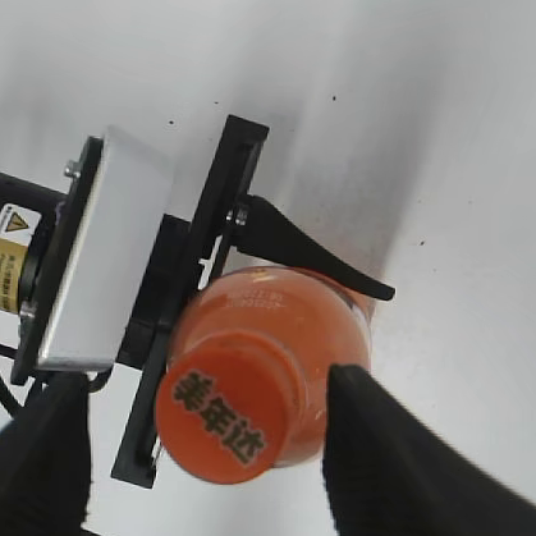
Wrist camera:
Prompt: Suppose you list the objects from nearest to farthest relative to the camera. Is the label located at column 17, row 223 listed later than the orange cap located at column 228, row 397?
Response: yes

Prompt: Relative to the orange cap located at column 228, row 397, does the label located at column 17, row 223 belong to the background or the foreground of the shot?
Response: the background

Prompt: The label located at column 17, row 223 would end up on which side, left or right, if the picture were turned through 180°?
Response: right

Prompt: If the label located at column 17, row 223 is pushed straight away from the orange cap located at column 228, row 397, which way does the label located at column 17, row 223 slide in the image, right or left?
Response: left

